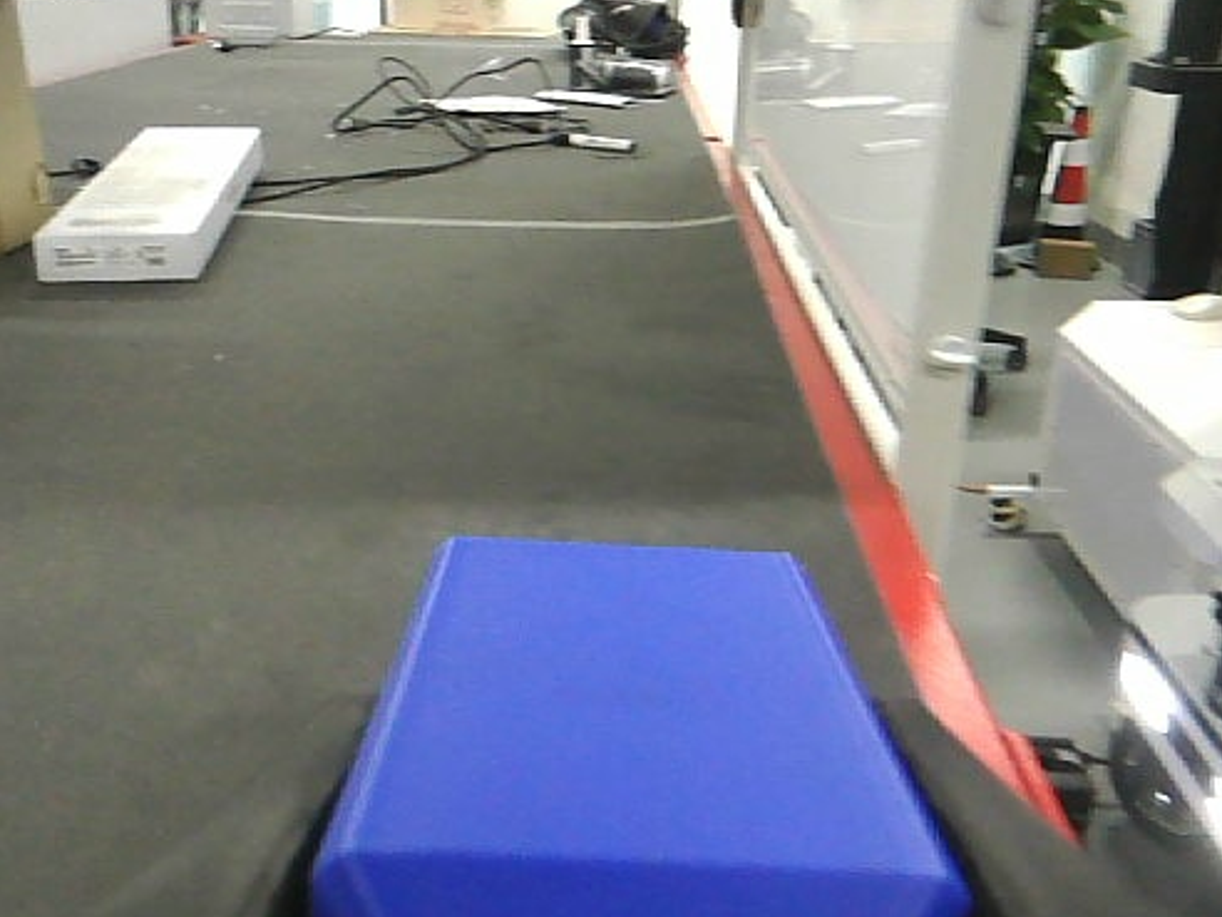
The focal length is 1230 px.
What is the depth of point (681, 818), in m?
0.091
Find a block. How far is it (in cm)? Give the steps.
Location: (632, 793)
Endpoints: (331, 827), (935, 827)
Size in pixels = 935 − 331 = 604 px
True size ≈ 4.5 cm
Distance = focal length × true size / size in pixels = 1230 × 4.5 / 604 = 9.2 cm
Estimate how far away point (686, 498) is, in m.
0.747
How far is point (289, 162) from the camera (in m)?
1.683
